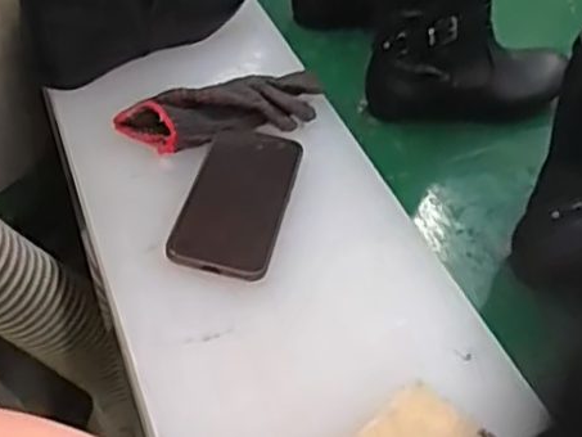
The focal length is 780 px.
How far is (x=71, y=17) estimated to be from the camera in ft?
2.203

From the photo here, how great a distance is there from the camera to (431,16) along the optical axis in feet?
2.444

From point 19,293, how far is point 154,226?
14.44 inches

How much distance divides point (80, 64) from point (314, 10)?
325mm

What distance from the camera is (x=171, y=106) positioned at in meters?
0.656

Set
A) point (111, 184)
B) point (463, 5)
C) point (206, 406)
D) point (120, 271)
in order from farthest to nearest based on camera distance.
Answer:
point (463, 5)
point (111, 184)
point (120, 271)
point (206, 406)

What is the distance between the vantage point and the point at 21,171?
3.369 feet

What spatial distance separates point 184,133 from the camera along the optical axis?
26.08 inches

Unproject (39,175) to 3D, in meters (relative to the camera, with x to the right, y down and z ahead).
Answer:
(-0.339, -0.058, 1.037)

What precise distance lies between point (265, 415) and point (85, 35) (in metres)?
0.384

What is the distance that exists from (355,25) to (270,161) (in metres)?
0.335

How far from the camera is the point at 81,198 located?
626 millimetres

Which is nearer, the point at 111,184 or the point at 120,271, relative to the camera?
the point at 120,271

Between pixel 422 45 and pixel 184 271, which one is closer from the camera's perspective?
pixel 184 271

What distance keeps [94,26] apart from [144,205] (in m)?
0.188

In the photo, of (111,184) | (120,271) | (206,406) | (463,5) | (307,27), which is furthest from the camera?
(307,27)

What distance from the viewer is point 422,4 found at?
741 millimetres

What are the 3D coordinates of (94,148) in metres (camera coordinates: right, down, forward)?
(-0.168, -0.060, 0.659)

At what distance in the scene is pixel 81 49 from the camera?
69.2 cm

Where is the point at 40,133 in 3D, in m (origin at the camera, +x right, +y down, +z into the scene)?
(-0.320, -0.109, 0.983)

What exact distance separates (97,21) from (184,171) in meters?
0.167

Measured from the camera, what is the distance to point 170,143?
2.135 feet
